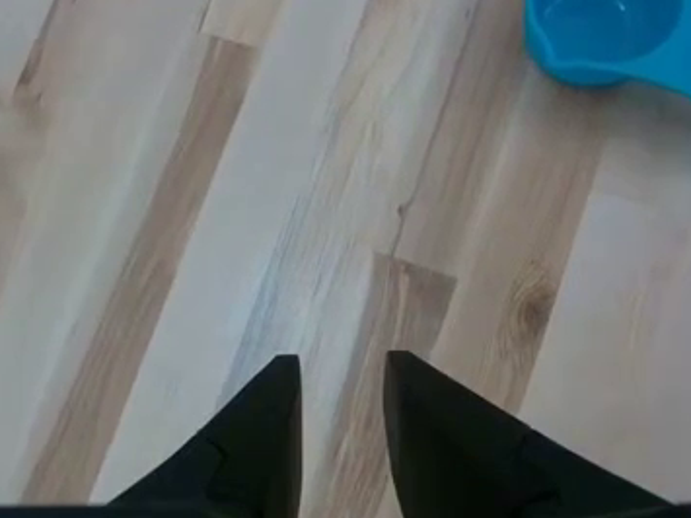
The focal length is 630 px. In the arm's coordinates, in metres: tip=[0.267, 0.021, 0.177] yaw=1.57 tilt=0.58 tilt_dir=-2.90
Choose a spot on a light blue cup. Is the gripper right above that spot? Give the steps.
Light blue cup: pixel (637, 22)
Spot straight below the gripper: (370, 398)
Error right in the picture ≈ 0.128 m
Error up in the picture ≈ 0.169 m
Picture right, in the arm's axes = (cos(yaw), sin(yaw)) = (cos(1.57), sin(1.57)) = (0.001, 1.000)
Picture up, in the arm's axes = (-sin(yaw), cos(yaw)) = (-1.000, 0.001)
Move = error right × picture right + error up × picture up = 0.128 × (0.001, 1.000) + 0.169 × (-1.000, 0.001) = (-0.169, 0.128) m
Goal = tip + move = (0.267, 0.021) + (-0.169, 0.128) = (0.098, 0.149) m
Length of the move = √((-0.169)² + 0.128²) = 0.212 m
Lined up (within 0.02 m)? 0.212 ≥ 0.02, so no
